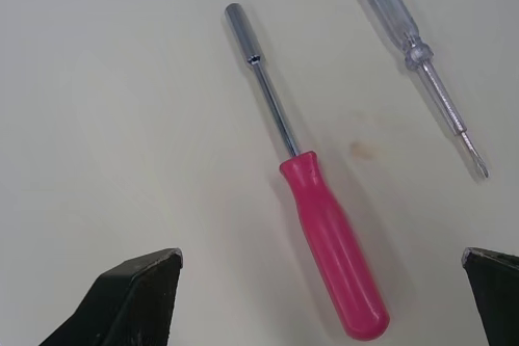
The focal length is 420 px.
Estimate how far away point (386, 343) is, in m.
0.19
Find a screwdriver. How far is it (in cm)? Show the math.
Location: (327, 231)
Edge pixels: (231, 4), (373, 337)
Size in the image = √((373 − 231)² + (337 − 4)²) = 362 px
Actual size ≈ 18.0 cm
Distance = focal length × actual size ÷ size in the image = 420 × 18.0 ÷ 362 = 20.9 cm
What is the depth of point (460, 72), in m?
0.20
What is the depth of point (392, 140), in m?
0.20
